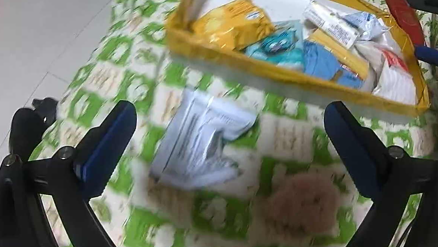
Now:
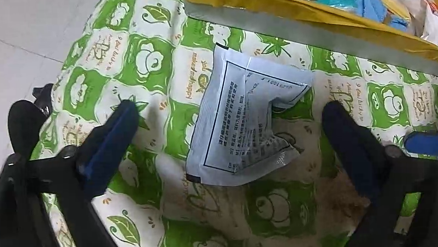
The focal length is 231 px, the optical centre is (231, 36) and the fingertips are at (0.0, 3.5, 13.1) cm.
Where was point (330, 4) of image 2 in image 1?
[281, 62]
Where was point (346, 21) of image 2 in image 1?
[291, 77]
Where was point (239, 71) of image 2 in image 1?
[201, 108]
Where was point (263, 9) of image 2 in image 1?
[225, 63]
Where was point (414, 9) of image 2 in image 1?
[375, 63]
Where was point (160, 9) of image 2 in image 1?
[150, 53]
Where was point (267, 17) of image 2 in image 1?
[230, 69]
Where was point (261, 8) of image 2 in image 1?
[223, 62]
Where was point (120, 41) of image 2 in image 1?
[118, 73]
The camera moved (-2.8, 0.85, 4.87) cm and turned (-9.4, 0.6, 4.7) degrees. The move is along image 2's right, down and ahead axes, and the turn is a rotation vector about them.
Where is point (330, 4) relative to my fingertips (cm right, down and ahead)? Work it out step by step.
Match in image 1: (281, 62)
Lens distortion: too large to triangulate
Depth by eye ≈ 15.2 cm
Right of the camera ≈ 7.1 cm
Down from the camera ≈ -2.2 cm
Offset = (right, down, depth) - fingertips = (7.1, -2.2, 15.2) - (0.0, 3.5, 13.1) = (7.1, -5.7, 2.1) cm
If I closed now, would that point be between the fingertips? no
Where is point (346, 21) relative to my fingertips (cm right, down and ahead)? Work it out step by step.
Match in image 1: (291, 77)
Lens distortion: too large to triangulate
Depth by eye ≈ 13.6 cm
Right of the camera ≈ 7.4 cm
Down from the camera ≈ -0.9 cm
Offset = (right, down, depth) - fingertips = (7.4, -0.9, 13.6) - (0.0, 3.5, 13.1) = (7.4, -4.4, 0.5) cm
If I closed now, would that point be between the fingertips? no
